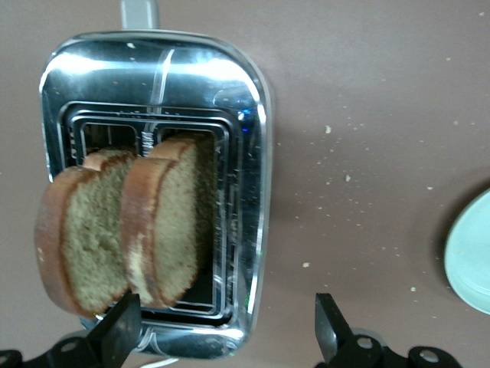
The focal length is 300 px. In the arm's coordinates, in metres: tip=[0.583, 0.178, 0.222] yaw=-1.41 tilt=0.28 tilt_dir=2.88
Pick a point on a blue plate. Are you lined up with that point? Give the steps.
Blue plate: at (467, 260)
Where the gripper would land: (239, 254)
Gap right in the image ≈ 0.266 m
Gap up in the image ≈ -0.107 m
Image right, in the arm's axes = (cos(yaw), sin(yaw)) = (cos(-1.41), sin(-1.41)) = (0.160, -0.987)
Image up, in the arm's axes = (-sin(yaw), cos(yaw)) = (0.987, 0.160)
Move = gap right * image right + gap up * image up = 0.266 * (0.160, -0.987) + (-0.107) * (0.987, 0.160) = (-0.063, -0.280) m
New position = tip + move = (0.583, 0.178) + (-0.063, -0.280) = (0.520, -0.102) m
Distance to move = sqrt((-0.063)^2 + (-0.280)^2) = 0.287 m
Lined up (within 0.02 m)? 0.287 >= 0.02, so no
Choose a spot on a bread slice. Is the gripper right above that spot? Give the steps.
Bread slice: at (77, 239)
Where the gripper would land: (239, 254)
Gap right in the image ≈ -0.089 m
Gap up in the image ≈ 0.030 m
Image right, in the arm's axes = (cos(yaw), sin(yaw)) = (cos(-1.41), sin(-1.41)) = (0.160, -0.987)
Image up, in the arm's axes = (-sin(yaw), cos(yaw)) = (0.987, 0.160)
Move = gap right * image right + gap up * image up = -0.089 * (0.160, -0.987) + 0.030 * (0.987, 0.160) = (0.015, 0.093) m
New position = tip + move = (0.583, 0.178) + (0.015, 0.093) = (0.598, 0.271) m
Distance to move = sqrt(0.015^2 + 0.093^2) = 0.094 m
Lined up (within 0.02 m)? 0.094 >= 0.02, so no
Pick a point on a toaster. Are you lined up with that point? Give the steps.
Toaster: at (128, 88)
Where the gripper would land: (239, 254)
Gap right in the image ≈ -0.064 m
Gap up in the image ≈ 0.112 m
Image right, in the arm's axes = (cos(yaw), sin(yaw)) = (cos(-1.41), sin(-1.41)) = (0.160, -0.987)
Image up, in the arm's axes = (-sin(yaw), cos(yaw)) = (0.987, 0.160)
Move = gap right * image right + gap up * image up = -0.064 * (0.160, -0.987) + 0.112 * (0.987, 0.160) = (0.100, 0.081) m
New position = tip + move = (0.583, 0.178) + (0.100, 0.081) = (0.683, 0.259) m
Distance to move = sqrt(0.100^2 + 0.081^2) = 0.129 m
Lined up (within 0.02 m)? 0.129 >= 0.02, so no
